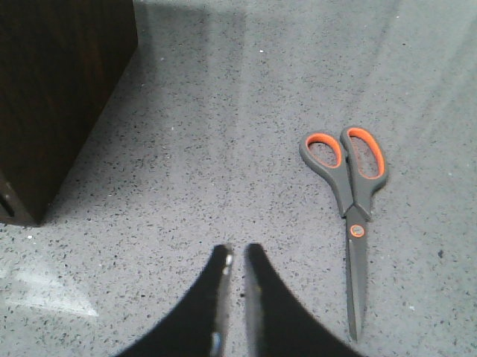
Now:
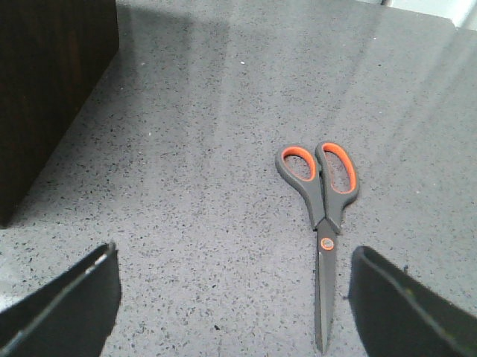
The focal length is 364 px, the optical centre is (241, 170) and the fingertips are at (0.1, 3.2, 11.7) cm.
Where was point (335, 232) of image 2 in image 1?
[364, 218]
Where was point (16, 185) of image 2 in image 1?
[47, 184]
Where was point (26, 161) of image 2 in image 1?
[55, 160]
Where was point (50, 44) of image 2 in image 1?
[71, 43]
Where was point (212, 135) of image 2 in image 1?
[234, 126]
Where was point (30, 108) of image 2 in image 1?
[55, 109]
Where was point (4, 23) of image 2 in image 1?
[25, 25]
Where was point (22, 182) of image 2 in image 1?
[53, 181]
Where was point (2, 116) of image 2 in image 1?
[29, 117]
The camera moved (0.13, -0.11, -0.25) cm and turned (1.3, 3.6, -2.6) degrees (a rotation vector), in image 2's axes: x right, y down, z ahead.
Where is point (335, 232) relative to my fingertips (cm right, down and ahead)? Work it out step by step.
Match in image 1: (364, 218)
Lens distortion: small
With the camera's turn undone = (364, 218) rotated by (-1.3, -3.6, 2.6) degrees = (337, 230)
Parallax in x = 337 - 335 = 2 px, too small to triangulate
Estimated depth ≈ 30.5 cm
Right of the camera = (x - centre x) * depth / focal length = (335 - 241) * 30.5 / 364 = 7.9 cm
Down from the camera = (y - centre y) * depth / focal length = (232 - 170) * 30.5 / 364 = 5.2 cm
From the fingertips = (right, down, depth) - fingertips = (7.9, 5.2, 30.5) - (0.1, 3.2, 11.7) = (7.8, 2.0, 18.8) cm
Between the fingers? no
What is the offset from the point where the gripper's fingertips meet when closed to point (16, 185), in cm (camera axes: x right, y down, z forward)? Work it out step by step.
Match in image 1: (47, 184)
Lens distortion: small
With the camera's turn undone = (47, 184) rotated by (-1.3, -3.6, 2.6) degrees = (16, 183)
Parallax in y = 183 - 185 = -2 px, too small to triangulate
Estimated depth ≈ 27.1 cm
Right of the camera ≈ -16.5 cm
Down from the camera ≈ 1.1 cm
From the fingertips = (right, down, depth) - fingertips = (-16.5, 1.1, 27.1) - (0.1, 3.2, 11.7) = (-16.6, -2.1, 15.4) cm
Between the fingers? no
